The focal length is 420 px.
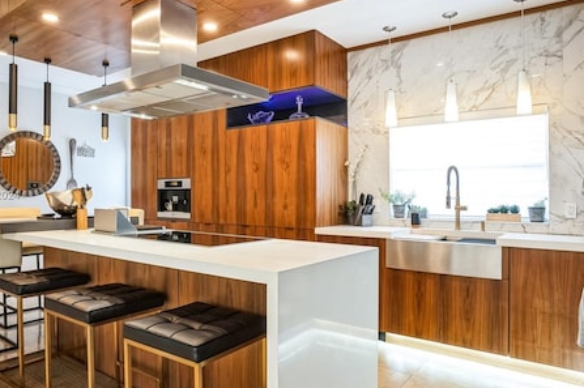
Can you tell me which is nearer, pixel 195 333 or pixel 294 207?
pixel 195 333

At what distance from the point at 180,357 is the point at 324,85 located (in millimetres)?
2964

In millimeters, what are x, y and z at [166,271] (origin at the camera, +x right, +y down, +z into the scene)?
(-700, 428, 2270)

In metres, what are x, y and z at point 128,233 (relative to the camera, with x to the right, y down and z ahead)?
(-1.09, 0.26, 2.71)

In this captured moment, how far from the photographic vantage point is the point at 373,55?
13.5 feet

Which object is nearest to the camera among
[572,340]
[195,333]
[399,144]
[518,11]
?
[195,333]

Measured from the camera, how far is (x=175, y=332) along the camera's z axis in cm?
160

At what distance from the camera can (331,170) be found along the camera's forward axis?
397 cm

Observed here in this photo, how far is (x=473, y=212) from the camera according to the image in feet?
12.1

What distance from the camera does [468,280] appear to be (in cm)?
308

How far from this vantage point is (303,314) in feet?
5.55

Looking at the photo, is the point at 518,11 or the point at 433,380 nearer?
the point at 433,380

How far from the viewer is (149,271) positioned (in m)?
2.37

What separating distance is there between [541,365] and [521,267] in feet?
2.16

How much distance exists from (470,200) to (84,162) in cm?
535

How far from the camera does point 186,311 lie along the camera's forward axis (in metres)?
1.84

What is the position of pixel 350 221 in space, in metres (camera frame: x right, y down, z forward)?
(0.56, 0.27, 4.05)

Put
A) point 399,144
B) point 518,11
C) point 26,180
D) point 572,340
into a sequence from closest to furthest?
point 572,340, point 518,11, point 399,144, point 26,180

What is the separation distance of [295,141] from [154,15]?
1.71 m

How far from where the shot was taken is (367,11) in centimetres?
338

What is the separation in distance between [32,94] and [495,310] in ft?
19.7

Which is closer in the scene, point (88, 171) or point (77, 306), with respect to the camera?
point (77, 306)

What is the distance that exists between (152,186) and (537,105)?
407 centimetres
